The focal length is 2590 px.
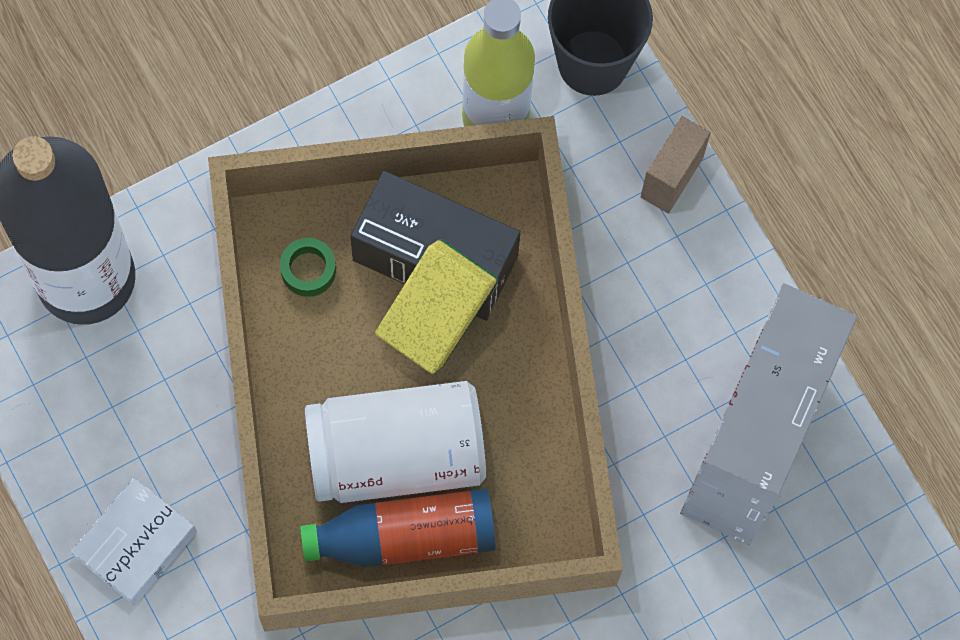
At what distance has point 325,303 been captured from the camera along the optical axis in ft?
7.40

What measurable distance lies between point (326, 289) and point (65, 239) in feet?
0.98

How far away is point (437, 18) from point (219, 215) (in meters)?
1.14

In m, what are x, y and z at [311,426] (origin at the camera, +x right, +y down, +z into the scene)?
(-0.139, 0.088, 2.139)

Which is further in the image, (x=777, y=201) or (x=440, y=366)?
(x=777, y=201)

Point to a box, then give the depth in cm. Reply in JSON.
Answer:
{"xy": [421, 223], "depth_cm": 220.2}

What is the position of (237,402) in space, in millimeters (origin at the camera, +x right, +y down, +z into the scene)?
(-202, 69, 2155)

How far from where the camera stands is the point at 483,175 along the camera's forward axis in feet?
7.52

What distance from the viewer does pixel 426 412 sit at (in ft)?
7.02

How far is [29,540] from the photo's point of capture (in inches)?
121.87

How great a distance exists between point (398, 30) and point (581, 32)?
98.5cm

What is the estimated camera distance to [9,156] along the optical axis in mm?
2028

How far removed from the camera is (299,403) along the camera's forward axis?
223.0 centimetres

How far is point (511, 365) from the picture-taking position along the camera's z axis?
2243 millimetres

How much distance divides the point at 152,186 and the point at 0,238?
0.96 m

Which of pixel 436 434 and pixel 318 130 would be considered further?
pixel 318 130

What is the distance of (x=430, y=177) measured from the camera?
2.29 meters

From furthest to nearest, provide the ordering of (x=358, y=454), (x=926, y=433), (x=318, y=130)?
(x=926, y=433), (x=318, y=130), (x=358, y=454)
